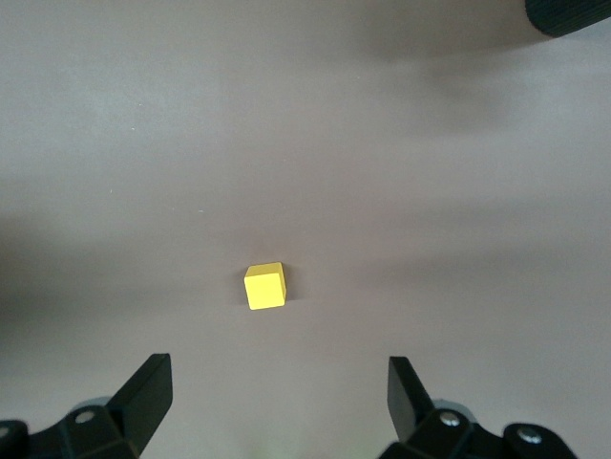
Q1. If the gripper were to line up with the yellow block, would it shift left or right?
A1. left

